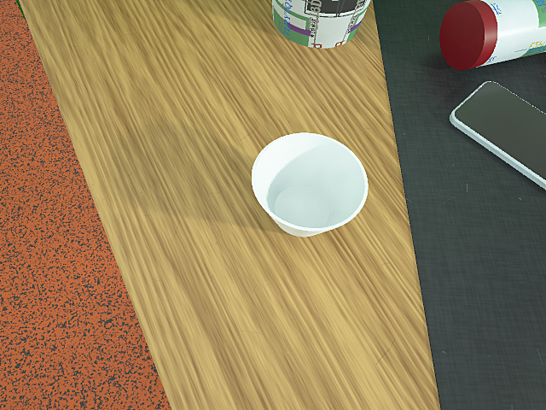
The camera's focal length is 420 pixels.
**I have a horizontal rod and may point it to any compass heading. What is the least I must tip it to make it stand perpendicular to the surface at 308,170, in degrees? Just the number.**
21

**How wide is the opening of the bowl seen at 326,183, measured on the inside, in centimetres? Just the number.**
8.1

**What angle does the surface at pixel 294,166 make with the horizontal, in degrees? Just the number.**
69

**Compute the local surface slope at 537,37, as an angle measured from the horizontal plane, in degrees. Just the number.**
72

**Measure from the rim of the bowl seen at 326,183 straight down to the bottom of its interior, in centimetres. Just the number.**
4.5

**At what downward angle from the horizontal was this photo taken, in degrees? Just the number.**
60

